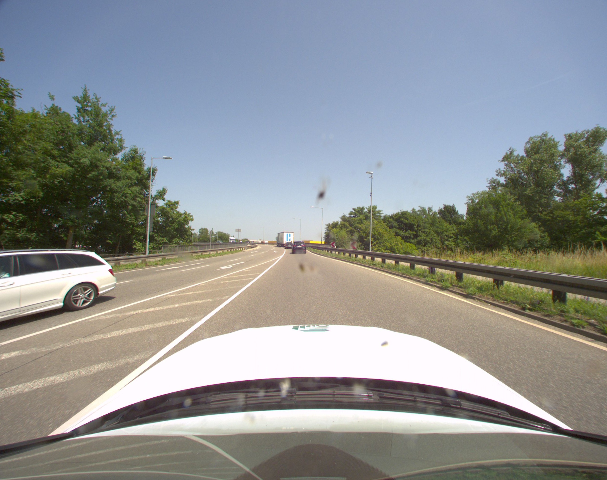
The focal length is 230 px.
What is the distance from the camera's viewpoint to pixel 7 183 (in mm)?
11240

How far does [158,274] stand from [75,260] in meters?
6.45

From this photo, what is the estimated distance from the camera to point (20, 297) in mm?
4321

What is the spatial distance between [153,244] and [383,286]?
24532mm

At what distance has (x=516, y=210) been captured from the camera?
1438 inches

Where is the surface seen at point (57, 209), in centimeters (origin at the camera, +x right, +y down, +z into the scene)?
(-1628, -186, 1478)

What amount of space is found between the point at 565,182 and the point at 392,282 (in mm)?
53711

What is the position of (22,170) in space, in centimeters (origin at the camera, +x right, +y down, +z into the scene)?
(-1342, -319, 1069)

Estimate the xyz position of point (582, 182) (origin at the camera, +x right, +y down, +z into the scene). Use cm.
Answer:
(4717, -955, 3906)

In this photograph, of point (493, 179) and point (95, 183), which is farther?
point (493, 179)

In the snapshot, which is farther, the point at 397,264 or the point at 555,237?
the point at 555,237

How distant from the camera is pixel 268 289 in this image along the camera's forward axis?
722cm

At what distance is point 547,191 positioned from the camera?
40855 millimetres

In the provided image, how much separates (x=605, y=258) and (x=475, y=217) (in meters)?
37.8

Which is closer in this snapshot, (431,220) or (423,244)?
(423,244)

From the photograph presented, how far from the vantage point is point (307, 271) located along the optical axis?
37.8ft

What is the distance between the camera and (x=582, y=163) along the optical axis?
3731cm

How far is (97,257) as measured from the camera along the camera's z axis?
5952mm

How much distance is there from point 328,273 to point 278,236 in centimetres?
6150

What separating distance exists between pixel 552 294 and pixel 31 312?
11.4m

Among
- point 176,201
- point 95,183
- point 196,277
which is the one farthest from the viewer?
point 176,201

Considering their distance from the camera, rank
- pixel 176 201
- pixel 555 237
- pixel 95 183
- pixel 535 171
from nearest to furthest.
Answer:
pixel 95 183, pixel 176 201, pixel 555 237, pixel 535 171

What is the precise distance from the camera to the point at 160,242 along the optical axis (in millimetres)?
22180
